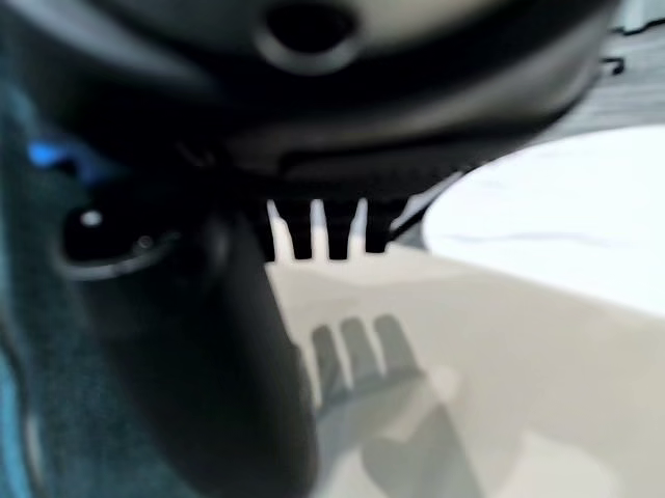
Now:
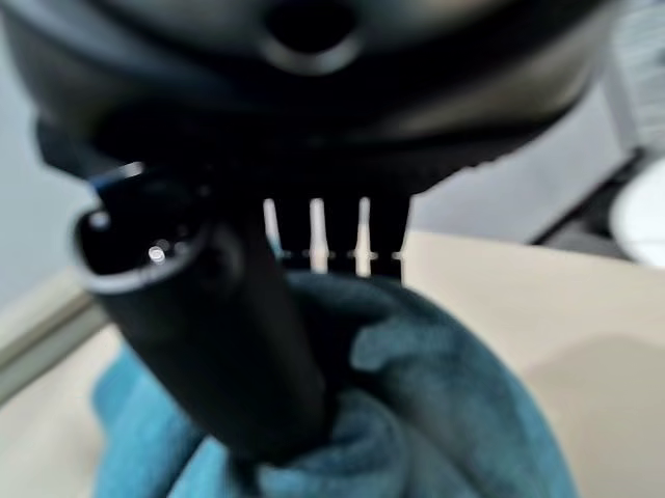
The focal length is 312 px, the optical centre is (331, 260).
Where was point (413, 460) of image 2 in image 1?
out of view
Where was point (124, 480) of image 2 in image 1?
out of view
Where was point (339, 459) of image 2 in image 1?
out of view
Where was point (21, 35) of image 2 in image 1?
on the gripper
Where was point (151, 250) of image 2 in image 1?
moved
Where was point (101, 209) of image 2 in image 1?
on the gripper
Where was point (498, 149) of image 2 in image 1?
on the gripper
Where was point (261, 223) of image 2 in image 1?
on the gripper
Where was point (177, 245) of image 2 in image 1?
on the gripper
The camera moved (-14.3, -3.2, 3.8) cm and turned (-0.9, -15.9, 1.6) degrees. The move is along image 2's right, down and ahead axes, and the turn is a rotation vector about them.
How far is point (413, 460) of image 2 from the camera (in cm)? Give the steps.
Match in image 1: out of view, so can't triangulate
Estimated depth ≈ 7.0 cm
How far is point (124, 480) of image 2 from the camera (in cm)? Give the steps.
Match in image 1: out of view, so can't triangulate
Estimated depth ≈ 7.6 cm
